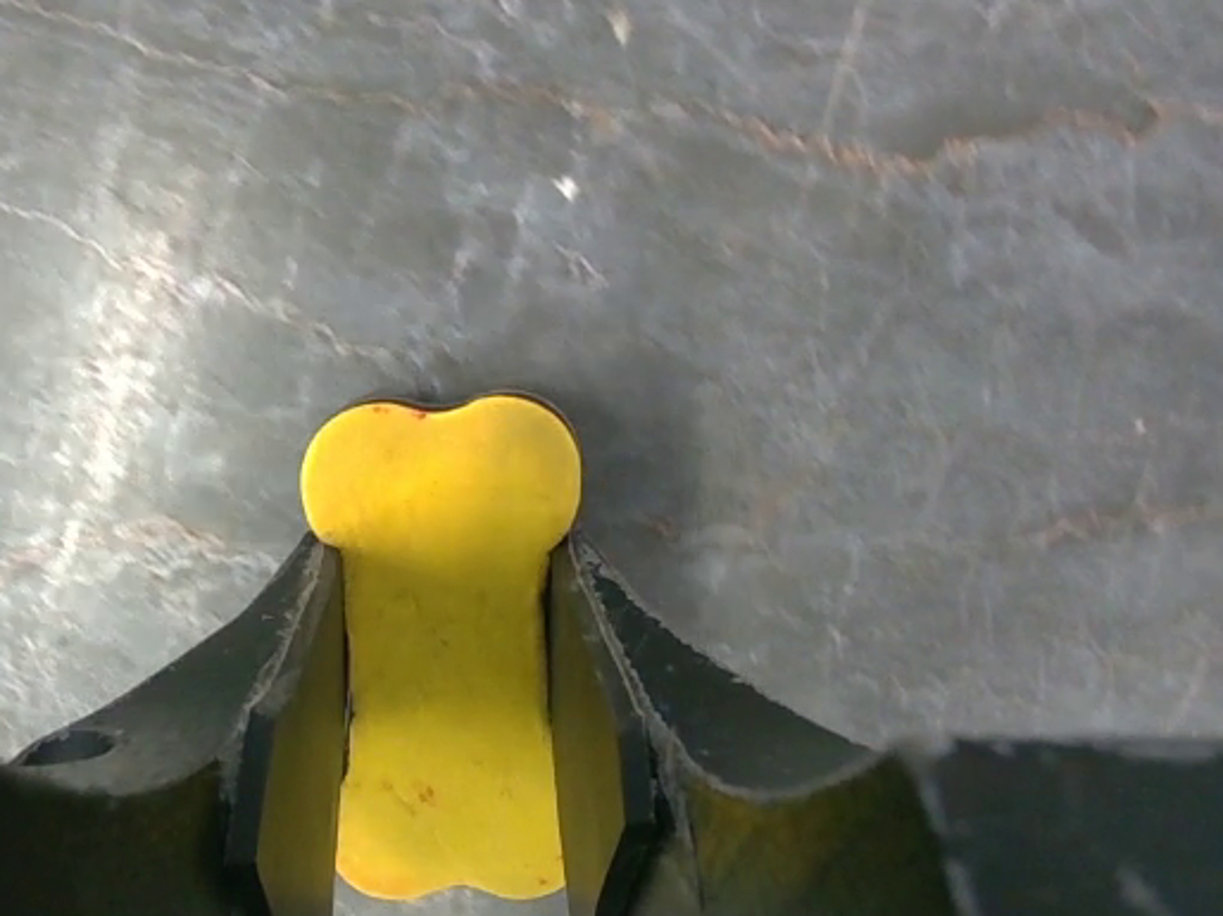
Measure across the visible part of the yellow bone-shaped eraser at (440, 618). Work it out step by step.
Physical size: about 6.5 cm
Endpoints: (440, 412), (440, 888)
Size in the image = 888 - 412 = 476 px
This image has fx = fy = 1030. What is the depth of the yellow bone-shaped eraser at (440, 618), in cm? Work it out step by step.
Distance = focal length * physical size / size in the image = 1030 * 6.5 / 476 = 14.1 cm
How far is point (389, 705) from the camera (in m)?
0.137
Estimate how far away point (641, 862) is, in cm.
7.4
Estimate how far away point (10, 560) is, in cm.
16.1
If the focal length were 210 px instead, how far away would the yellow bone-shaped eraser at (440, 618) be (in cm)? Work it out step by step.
Distance = focal length * physical size / size in the image = 210 * 6.5 / 476 = 2.9 cm
